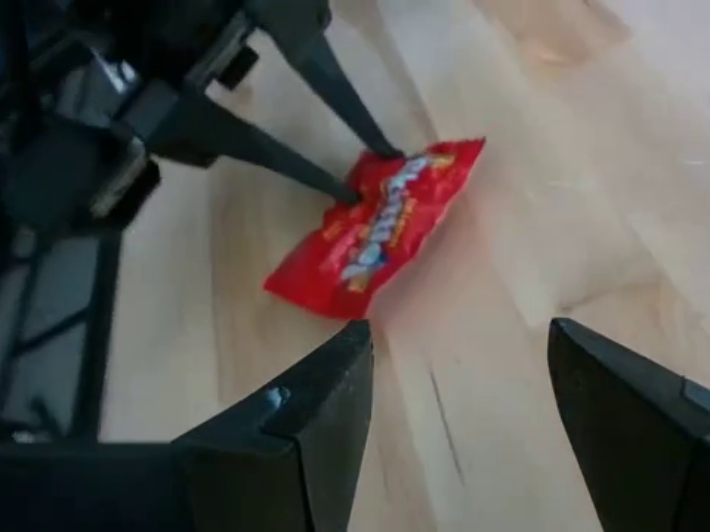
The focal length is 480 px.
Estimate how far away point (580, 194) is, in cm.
16.6
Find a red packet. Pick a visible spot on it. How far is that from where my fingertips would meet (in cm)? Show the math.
Where the fingertips would meet: pixel (475, 345), depth ≈ 10.9 cm
Red packet: pixel (352, 253), depth ≈ 18.6 cm
Ahead = object depth - fingertip depth = 18.6 - 10.9 = 7.7 cm
Right of the fingertips ≈ -4.0 cm
Down from the fingertips ≈ -2.2 cm
Distance = sqrt(ahead^2 + right^2 + down^2) = sqrt(7.7^2 + (-4.0)^2 + (-2.2)^2) = 9.0 cm
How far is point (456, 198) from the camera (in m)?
0.19
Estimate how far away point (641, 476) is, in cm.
7.3
